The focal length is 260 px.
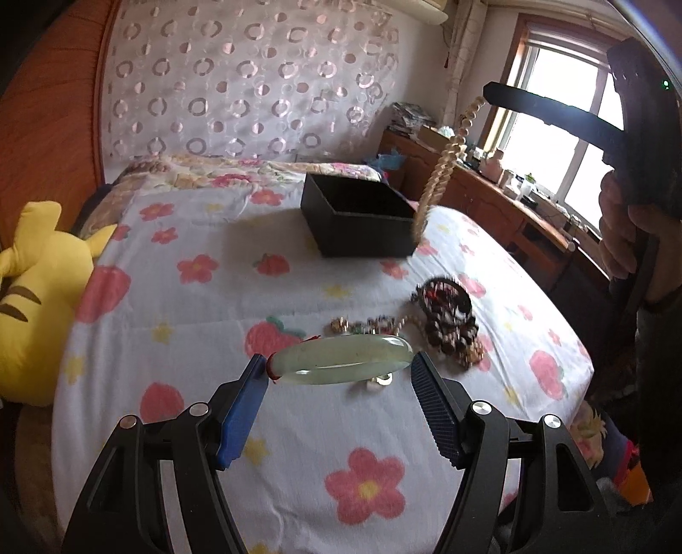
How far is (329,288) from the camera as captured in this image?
260mm

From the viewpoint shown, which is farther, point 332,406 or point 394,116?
point 394,116

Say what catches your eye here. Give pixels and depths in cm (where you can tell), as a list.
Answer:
- black box [358, 222]: 27.1 cm
- flowery bed sheet [205, 324]: 19.2 cm
- green bangle [343, 359]

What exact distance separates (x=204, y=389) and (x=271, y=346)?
63mm

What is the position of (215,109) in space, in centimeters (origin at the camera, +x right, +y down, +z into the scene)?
(-91.7, -131.6, 141.6)

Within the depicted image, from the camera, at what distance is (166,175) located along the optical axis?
2.844ft

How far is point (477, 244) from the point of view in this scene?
45.6 cm

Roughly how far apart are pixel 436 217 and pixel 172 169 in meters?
1.109

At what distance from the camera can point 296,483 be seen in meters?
0.126

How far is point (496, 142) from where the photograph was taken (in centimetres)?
160.7

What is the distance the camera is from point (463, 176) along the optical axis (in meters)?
1.457

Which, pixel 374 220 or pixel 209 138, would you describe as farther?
pixel 209 138

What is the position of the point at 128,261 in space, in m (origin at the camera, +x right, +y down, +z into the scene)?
(-0.229, -0.031, 0.213)

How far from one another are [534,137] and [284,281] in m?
2.167

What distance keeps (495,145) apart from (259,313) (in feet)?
7.483

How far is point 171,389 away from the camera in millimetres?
145

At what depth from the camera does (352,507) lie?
0.120 metres

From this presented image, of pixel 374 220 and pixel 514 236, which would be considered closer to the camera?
pixel 374 220
